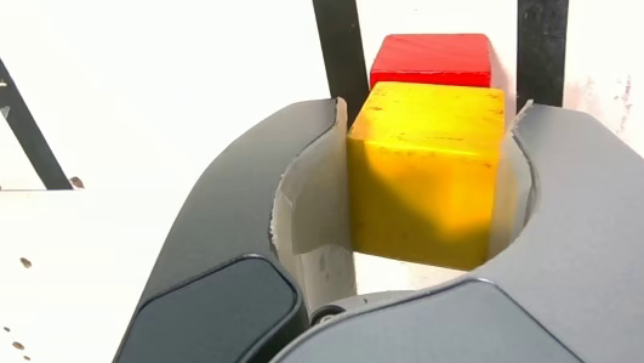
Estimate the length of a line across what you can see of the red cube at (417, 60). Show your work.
True size: about 4.0 cm
Endpoints: (374, 60), (491, 60)
Apparent size = 491 - 374 = 117 px
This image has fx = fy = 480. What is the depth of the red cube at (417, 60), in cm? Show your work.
Distance from the camera = focal length * true size / apparent size = 480 * 4.0 / 117 = 16.4 cm
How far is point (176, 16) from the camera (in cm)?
20.9
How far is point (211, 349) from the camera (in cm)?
6.3
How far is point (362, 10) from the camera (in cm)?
19.1
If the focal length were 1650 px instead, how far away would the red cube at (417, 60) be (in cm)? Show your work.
Distance from the camera = focal length * true size / apparent size = 1650 * 4.0 / 117 = 56.4 cm
